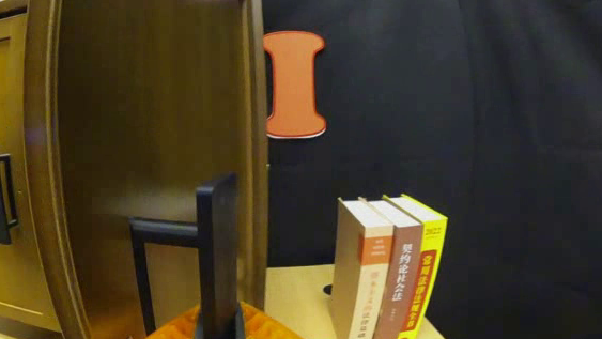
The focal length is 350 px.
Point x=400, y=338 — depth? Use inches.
19.8 inches
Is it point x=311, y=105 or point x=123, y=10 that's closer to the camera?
point x=123, y=10
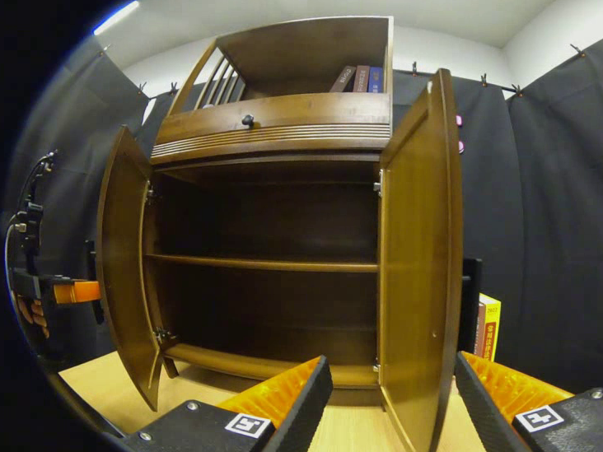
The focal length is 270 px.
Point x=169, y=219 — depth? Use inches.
26.5 inches
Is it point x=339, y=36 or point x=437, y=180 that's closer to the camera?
point x=437, y=180
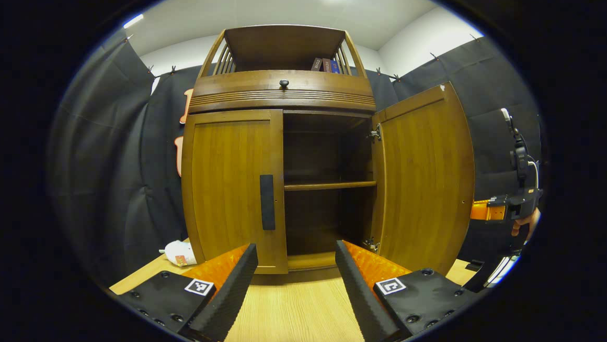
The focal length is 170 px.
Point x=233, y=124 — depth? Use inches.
14.8 inches
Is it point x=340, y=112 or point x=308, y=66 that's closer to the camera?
point x=340, y=112
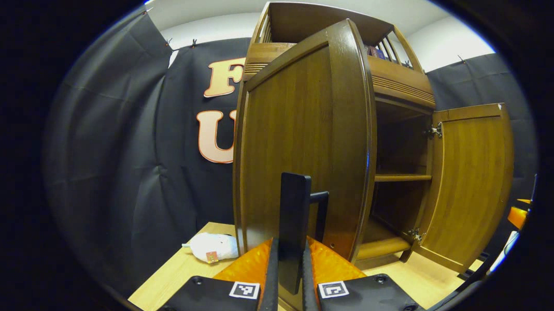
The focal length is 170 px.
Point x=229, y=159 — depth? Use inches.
35.7 inches
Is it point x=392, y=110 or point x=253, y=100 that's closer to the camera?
point x=253, y=100
